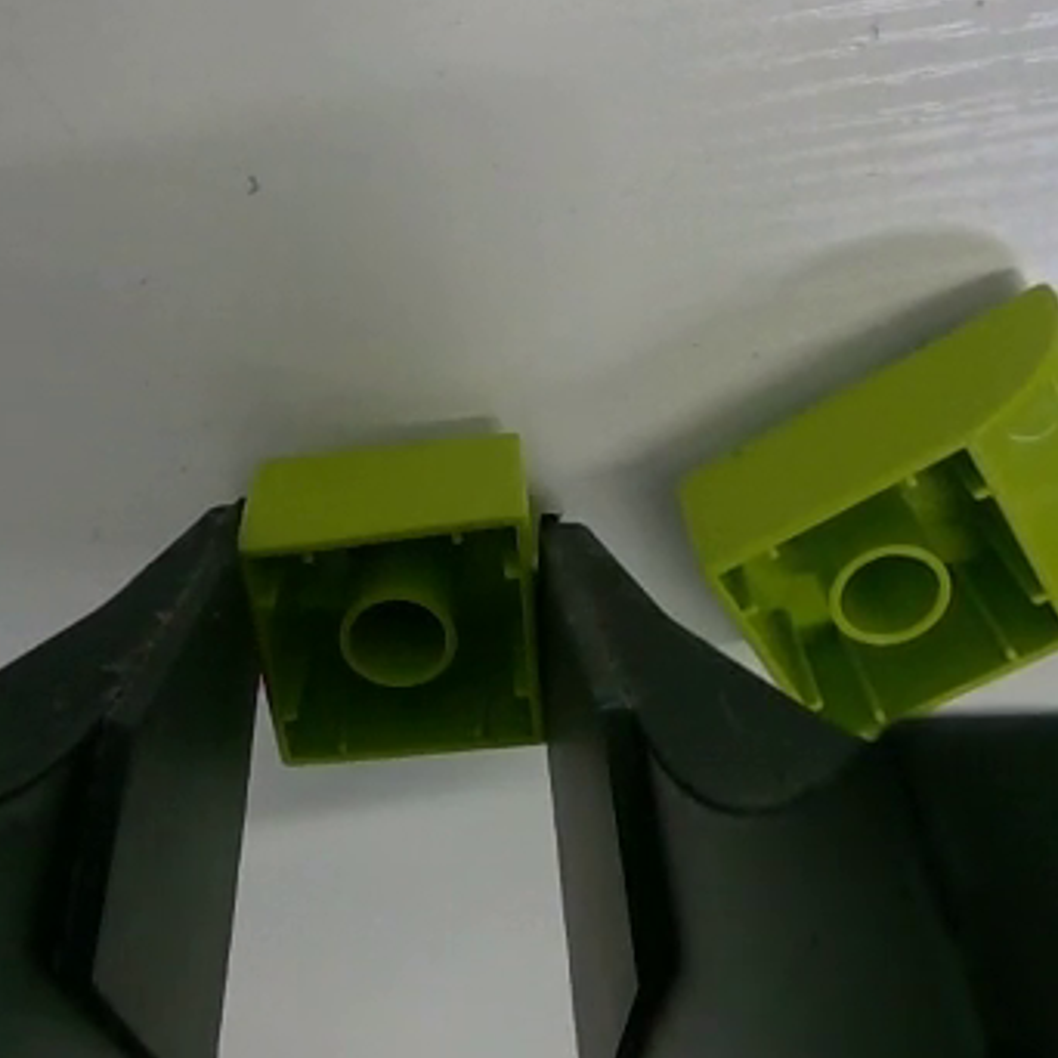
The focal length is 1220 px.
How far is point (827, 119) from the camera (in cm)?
12.9
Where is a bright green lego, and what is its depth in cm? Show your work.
Location: (951, 521)
Opposite edges: (854, 387), (1006, 670)
Size in the image = √((1006 - 854)² + (670 - 387)²) = 321 px
Physical size ≈ 3.6 cm
Depth = focal length × physical size / size in the image = 1220 × 3.6 / 321 = 13.7 cm
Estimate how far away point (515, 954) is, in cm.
18.7
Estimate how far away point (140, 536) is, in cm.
15.4
